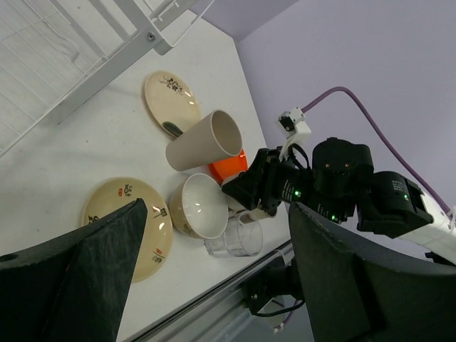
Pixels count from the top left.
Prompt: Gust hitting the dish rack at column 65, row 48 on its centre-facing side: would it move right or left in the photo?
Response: left

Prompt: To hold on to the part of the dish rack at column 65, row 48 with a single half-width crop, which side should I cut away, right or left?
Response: right

